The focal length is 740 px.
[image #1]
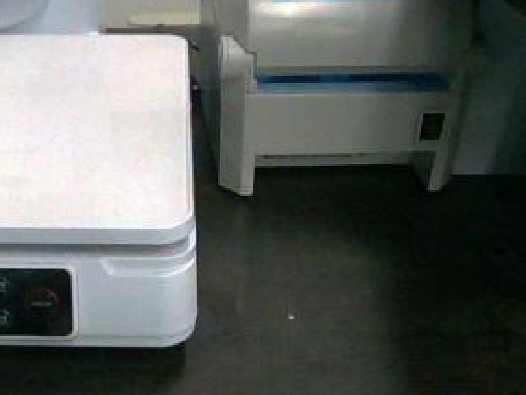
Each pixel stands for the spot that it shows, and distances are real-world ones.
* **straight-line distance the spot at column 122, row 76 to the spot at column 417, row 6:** 20.4 cm.
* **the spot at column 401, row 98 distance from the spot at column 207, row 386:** 25.2 cm.
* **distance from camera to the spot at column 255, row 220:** 53.4 cm.
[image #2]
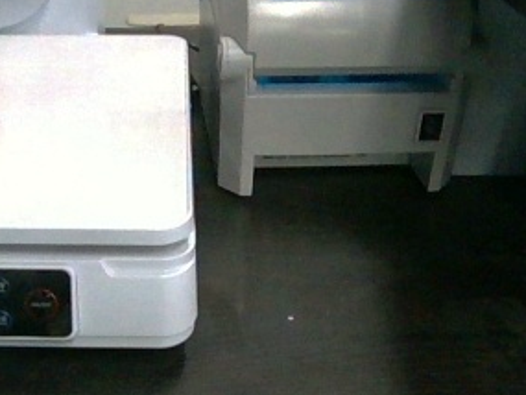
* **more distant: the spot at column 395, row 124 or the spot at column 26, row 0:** The spot at column 26, row 0.
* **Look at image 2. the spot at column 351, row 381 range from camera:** 40.7 cm.
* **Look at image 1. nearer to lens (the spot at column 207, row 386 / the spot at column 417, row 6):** The spot at column 207, row 386.
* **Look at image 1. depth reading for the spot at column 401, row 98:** 53.3 cm.
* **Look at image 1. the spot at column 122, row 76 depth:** 51.8 cm.
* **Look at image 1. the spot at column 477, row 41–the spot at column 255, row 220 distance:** 19.3 cm.
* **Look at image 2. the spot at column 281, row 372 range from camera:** 40.6 cm.
